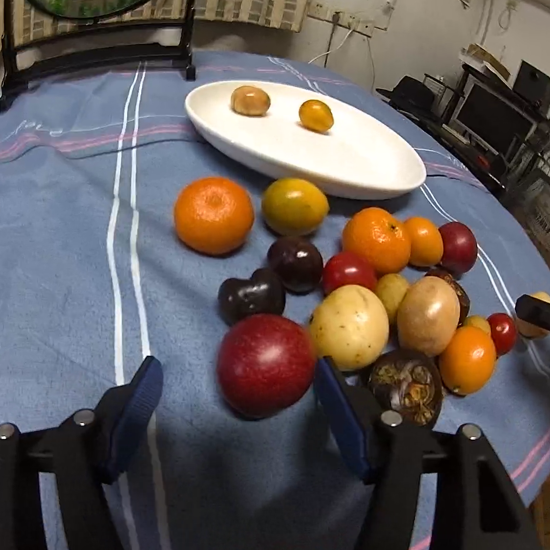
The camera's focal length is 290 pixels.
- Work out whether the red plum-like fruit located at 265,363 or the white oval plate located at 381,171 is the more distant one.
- the white oval plate
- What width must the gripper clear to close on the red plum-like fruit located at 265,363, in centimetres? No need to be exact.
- 4 centimetres
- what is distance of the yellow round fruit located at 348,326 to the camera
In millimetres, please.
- 113 millimetres
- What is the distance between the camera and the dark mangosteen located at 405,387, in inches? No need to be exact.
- 4 inches
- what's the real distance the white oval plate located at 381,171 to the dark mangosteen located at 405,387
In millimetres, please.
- 243 millimetres
